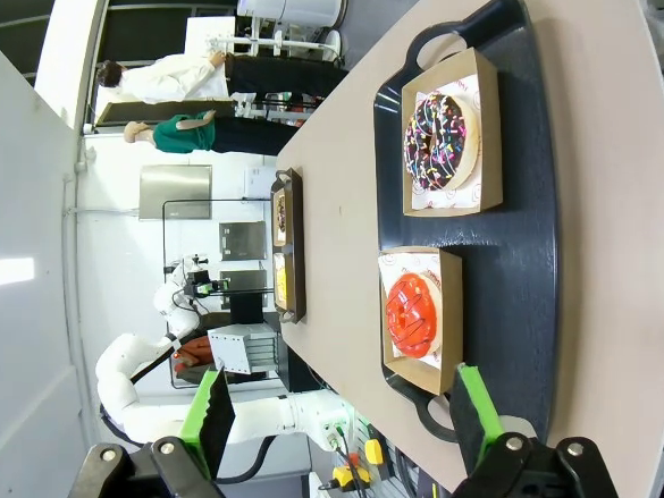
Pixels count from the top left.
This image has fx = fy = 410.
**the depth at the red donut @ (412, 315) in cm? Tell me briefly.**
Maybe 42.9 centimeters.

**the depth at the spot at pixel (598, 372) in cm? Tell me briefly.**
Maybe 24.3 centimeters.

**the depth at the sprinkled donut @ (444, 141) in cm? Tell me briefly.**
Maybe 35.4 centimeters.

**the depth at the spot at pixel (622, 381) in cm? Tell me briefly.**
Maybe 22.2 centimeters.

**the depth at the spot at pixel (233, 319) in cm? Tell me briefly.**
Maybe 266.7 centimeters.

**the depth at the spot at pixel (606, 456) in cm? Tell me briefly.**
Maybe 22.5 centimeters.

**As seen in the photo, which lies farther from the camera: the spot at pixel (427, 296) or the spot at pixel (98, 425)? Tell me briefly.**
The spot at pixel (98, 425), by depth.

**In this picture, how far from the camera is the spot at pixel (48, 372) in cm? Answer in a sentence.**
The camera is 285.2 centimeters from the spot at pixel (48, 372).

